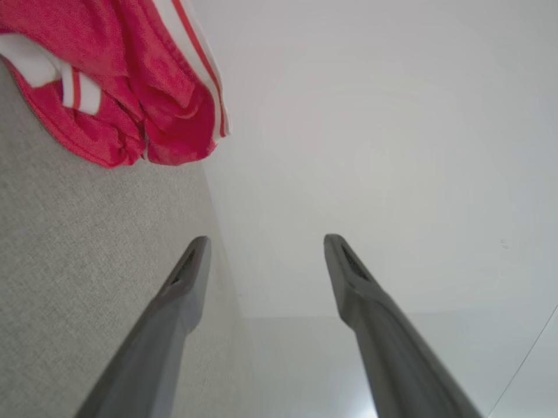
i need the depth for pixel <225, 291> That's 44.4 centimetres.
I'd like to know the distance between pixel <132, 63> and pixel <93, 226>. Just about 10.4 centimetres.
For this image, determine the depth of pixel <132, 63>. 13.7 centimetres or so.
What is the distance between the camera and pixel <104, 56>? Estimated at 12.7 centimetres.
